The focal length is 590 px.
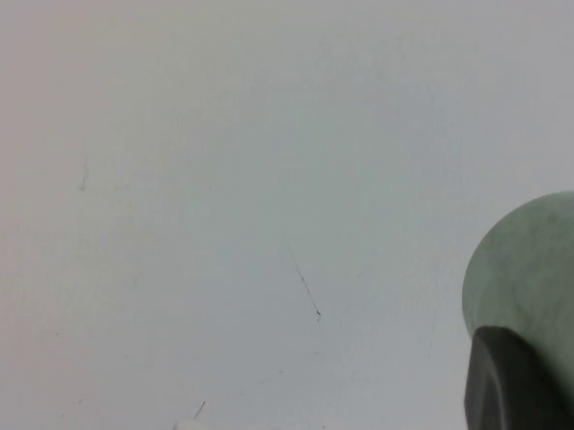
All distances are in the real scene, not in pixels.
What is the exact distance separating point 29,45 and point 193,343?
0.222 meters

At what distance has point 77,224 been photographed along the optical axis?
40.4cm

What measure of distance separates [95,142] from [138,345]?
0.144 meters

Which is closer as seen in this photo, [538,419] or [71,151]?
[538,419]

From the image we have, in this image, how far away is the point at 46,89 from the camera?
1.241 ft

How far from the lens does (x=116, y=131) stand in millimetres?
393

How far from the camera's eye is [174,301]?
415 millimetres

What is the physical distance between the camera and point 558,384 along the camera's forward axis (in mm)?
90

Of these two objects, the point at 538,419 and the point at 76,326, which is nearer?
the point at 538,419

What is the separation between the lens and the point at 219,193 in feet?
1.326

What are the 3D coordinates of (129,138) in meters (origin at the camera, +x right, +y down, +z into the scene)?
(-0.105, -0.051, 0.394)

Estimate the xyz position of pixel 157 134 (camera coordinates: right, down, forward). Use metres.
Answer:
(-0.086, -0.053, 0.394)

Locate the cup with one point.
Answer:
(550, 293)

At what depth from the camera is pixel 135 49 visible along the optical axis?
38.7 centimetres

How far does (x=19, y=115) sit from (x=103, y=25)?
0.255 feet

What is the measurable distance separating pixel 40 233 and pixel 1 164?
0.170ft

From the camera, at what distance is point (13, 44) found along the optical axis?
358mm
